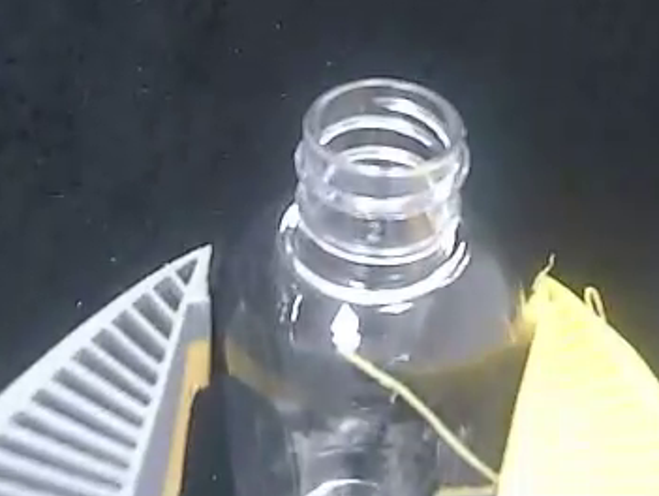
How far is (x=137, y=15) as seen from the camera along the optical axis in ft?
0.701

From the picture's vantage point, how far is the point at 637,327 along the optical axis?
231 millimetres

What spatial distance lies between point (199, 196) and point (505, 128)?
0.084 meters

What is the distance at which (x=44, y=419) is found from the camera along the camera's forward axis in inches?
3.84

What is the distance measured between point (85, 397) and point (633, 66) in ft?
0.616

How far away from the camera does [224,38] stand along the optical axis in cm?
21.7

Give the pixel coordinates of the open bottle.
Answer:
[378,205]

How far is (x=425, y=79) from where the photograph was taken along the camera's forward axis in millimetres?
225

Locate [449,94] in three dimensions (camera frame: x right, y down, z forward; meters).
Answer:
(0.032, -0.041, 0.226)

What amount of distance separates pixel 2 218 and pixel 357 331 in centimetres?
12.4

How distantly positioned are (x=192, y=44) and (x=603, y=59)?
11.3 centimetres

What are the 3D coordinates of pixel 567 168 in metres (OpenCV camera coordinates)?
(0.065, -0.022, 0.230)

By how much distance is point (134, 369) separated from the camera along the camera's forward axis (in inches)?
4.21

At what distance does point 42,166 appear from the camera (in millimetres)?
208

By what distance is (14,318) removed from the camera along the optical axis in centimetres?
20.5
